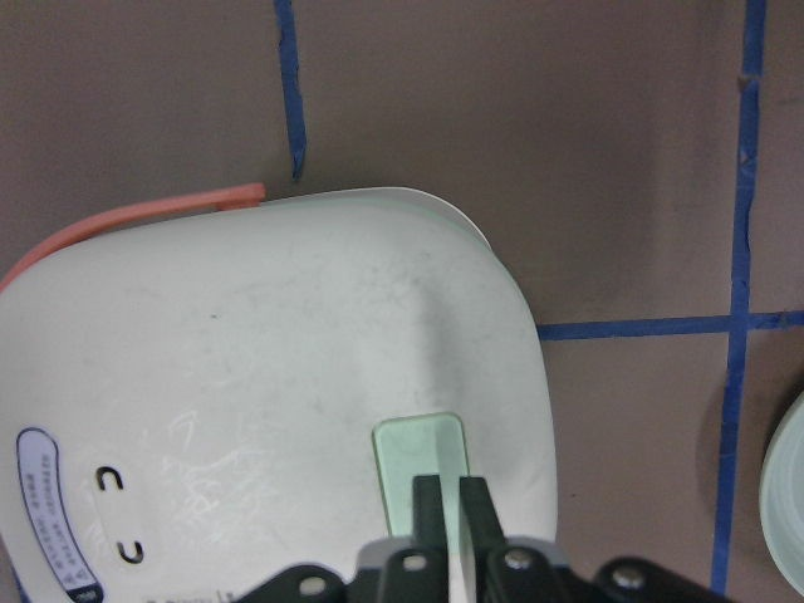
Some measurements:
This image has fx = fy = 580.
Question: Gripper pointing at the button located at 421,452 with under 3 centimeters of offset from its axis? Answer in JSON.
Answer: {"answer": true}

